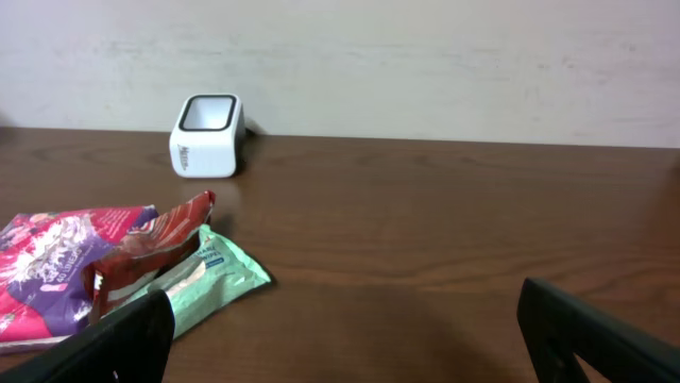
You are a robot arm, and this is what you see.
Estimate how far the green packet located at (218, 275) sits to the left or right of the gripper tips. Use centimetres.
Probably 10 cm left.
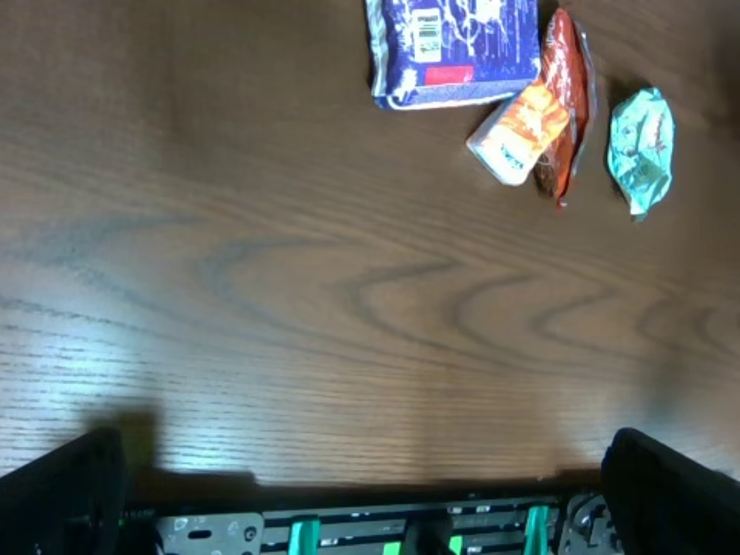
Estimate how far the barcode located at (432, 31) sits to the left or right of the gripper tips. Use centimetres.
Probably 5 cm right.
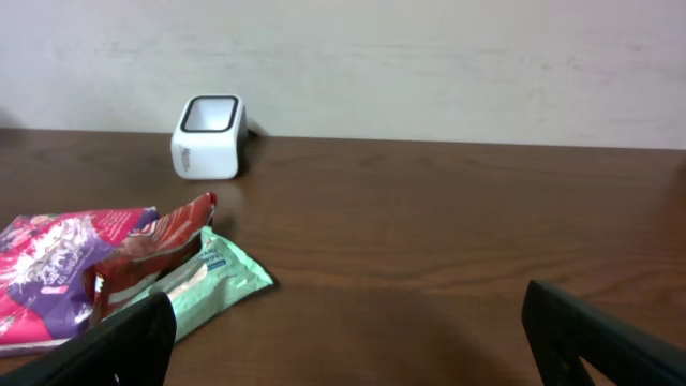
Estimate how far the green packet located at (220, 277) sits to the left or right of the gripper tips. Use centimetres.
Probably 10 cm left.
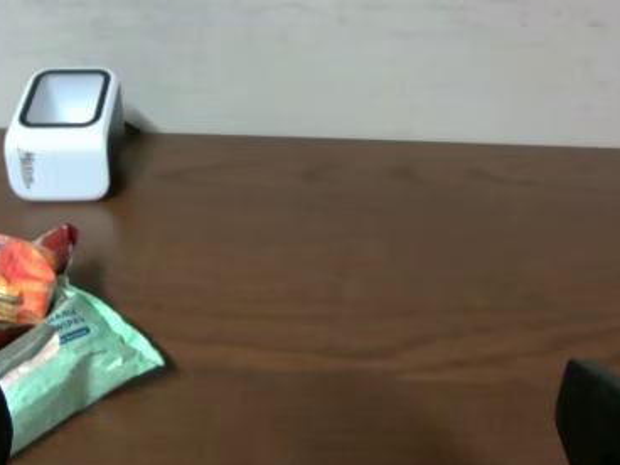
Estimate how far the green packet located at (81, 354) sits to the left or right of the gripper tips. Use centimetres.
Probably 10 cm left.
